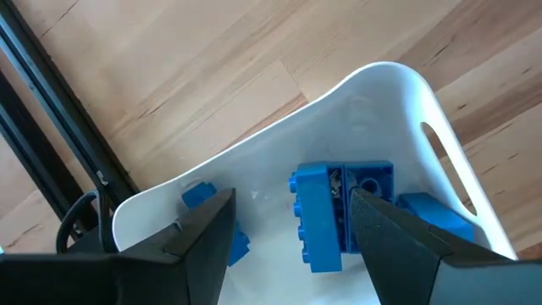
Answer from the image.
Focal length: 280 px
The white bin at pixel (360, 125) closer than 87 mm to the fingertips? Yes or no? No
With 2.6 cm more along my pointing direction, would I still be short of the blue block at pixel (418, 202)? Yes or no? Yes
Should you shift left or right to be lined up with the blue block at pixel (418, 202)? right
